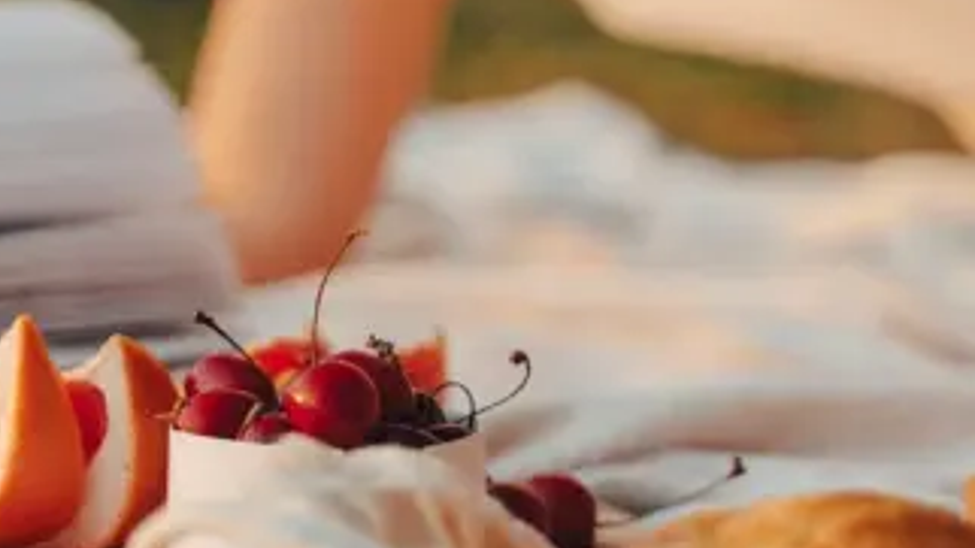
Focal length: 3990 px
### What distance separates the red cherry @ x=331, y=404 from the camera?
From where the picture was taken, the red cherry @ x=331, y=404 is about 101.0 centimeters away.

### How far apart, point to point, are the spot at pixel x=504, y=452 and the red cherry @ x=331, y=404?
From the spot at pixel x=504, y=452 to the red cherry @ x=331, y=404 it is 23.5 centimeters.

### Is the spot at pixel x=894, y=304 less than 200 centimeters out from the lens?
Yes.

